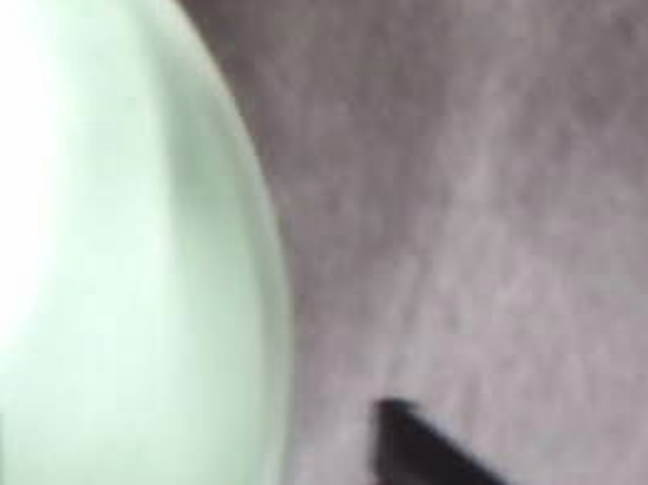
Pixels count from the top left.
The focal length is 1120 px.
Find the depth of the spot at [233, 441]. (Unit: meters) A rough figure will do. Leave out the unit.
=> 0.13
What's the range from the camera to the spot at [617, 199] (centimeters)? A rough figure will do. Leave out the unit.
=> 17
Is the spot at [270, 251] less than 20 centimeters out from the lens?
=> yes
